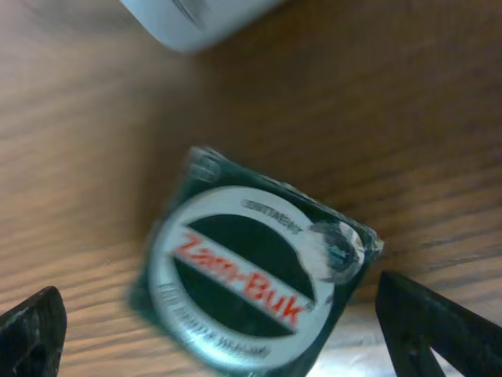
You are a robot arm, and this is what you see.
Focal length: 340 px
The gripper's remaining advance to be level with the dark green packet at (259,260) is 14 millimeters.
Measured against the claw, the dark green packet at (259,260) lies right.
